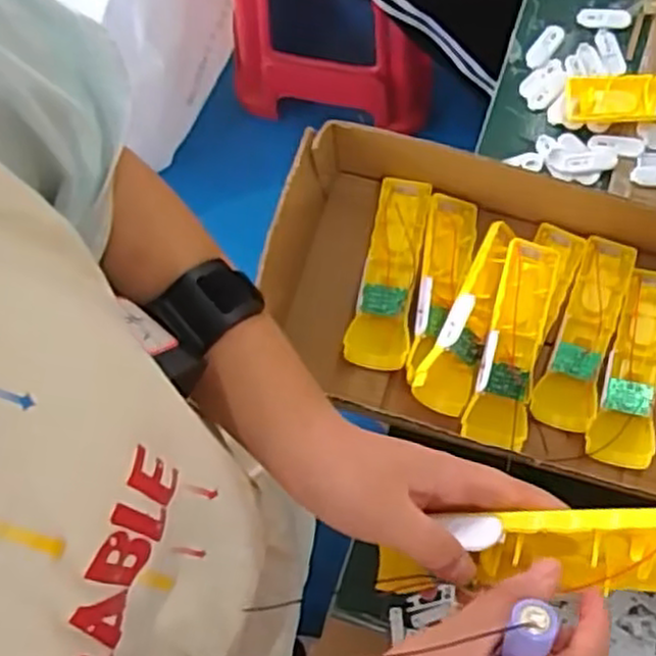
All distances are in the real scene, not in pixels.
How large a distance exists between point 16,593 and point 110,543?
3.8 centimetres

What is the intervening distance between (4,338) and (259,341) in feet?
0.513

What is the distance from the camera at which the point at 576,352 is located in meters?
0.590

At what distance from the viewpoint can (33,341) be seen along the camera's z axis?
245mm

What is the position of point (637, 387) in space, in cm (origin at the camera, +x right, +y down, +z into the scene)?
(24.8, 4.8, 57.9)

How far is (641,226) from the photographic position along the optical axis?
1.936ft

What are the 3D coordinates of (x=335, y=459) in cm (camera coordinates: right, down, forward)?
(0.4, 6.1, 34.7)

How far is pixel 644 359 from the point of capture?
59.7cm

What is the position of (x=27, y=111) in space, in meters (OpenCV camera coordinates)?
(-0.115, -0.083, 0.308)

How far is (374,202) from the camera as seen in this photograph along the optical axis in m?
0.662

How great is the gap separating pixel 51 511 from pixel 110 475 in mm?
24

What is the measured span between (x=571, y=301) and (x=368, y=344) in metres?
0.174

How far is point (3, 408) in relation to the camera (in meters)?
0.231

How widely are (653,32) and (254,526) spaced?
2.033 feet

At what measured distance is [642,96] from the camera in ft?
2.184

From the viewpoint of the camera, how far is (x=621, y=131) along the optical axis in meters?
0.667

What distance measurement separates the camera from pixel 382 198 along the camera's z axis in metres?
0.647
